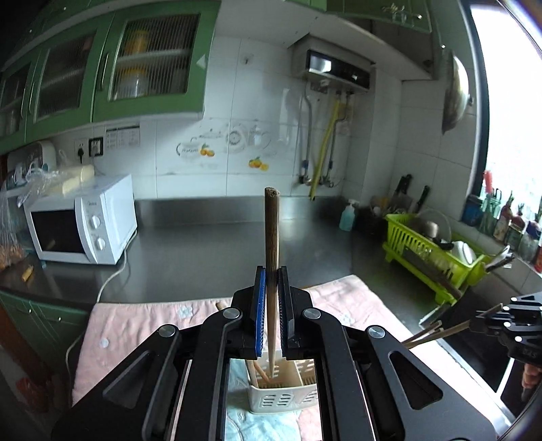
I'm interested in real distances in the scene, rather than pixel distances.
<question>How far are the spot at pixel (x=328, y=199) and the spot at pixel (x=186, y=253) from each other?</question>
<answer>80.0 cm</answer>
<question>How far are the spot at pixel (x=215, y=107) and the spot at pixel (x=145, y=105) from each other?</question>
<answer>39.6 cm</answer>
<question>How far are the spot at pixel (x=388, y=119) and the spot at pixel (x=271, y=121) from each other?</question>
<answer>62.2 cm</answer>
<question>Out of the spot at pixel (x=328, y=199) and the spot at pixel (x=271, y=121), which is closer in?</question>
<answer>The spot at pixel (x=271, y=121)</answer>
